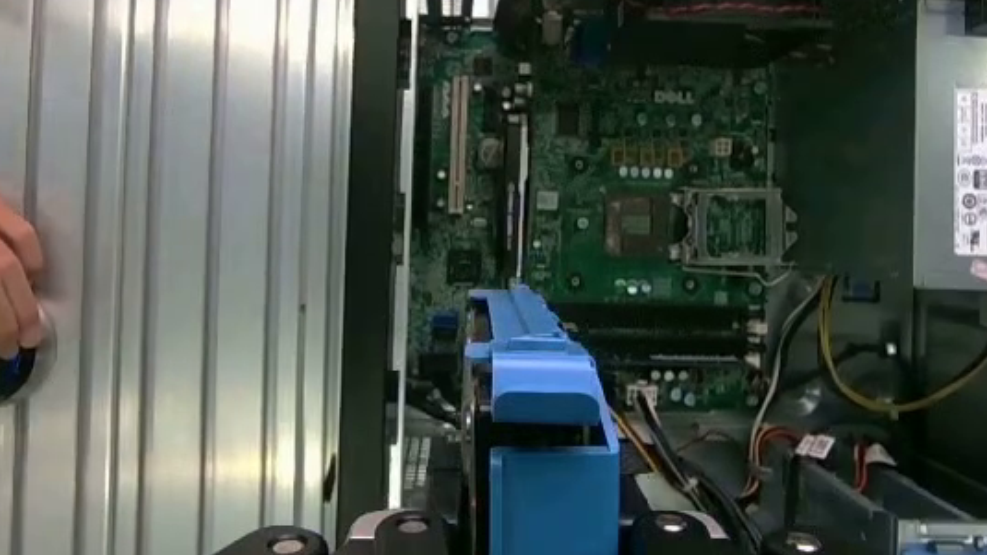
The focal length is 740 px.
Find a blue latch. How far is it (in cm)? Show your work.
Position in the image: (552, 491)
Edge pixels: (490, 458), (617, 446)
Apparent size = √((617 - 490)² + (458 - 446)²) = 128 px
Actual size ≈ 2.1 cm
Depth = focal length · actual size / apparent size = 740 · 2.1 / 128 = 12.1 cm
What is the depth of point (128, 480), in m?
0.472
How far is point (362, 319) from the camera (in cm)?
30.7
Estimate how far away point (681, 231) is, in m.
0.473
